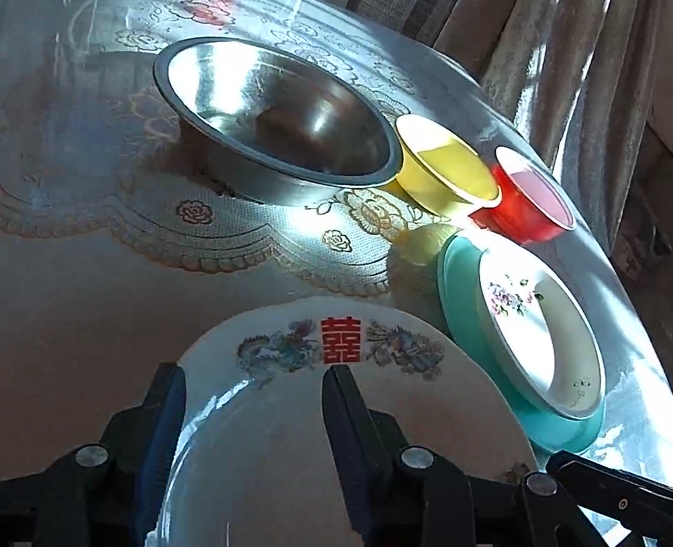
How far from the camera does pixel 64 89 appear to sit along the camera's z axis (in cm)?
25.0

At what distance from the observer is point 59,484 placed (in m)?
0.060

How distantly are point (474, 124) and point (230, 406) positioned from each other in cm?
61.6

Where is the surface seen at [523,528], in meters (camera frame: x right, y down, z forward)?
(0.038, 0.047, 0.065)

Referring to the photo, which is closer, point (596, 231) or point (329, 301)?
point (329, 301)

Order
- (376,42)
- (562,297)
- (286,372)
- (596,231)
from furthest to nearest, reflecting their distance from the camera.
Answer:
(596,231)
(376,42)
(562,297)
(286,372)

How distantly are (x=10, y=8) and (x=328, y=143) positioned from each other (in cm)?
37.2

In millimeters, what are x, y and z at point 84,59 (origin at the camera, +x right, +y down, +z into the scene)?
(-205, -184, 284)

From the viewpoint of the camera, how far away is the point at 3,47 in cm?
24.7

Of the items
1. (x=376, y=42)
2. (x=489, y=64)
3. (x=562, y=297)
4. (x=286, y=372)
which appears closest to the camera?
(x=286, y=372)

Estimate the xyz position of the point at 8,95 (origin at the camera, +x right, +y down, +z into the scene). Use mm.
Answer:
(-226, -129, 219)

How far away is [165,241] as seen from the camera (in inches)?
8.44

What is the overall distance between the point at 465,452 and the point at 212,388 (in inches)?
5.10

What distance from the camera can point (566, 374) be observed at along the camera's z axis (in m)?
0.310

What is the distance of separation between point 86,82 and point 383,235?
10.10 inches

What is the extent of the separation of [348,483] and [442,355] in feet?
0.437

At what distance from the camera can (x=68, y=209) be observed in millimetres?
194

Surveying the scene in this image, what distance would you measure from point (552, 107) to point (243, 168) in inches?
42.83

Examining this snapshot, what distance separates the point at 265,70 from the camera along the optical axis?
310 mm

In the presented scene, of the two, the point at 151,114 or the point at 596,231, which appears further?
the point at 596,231

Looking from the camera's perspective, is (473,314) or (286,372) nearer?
(286,372)

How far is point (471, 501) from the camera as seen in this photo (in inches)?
2.73

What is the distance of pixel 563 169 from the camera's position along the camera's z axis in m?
1.181
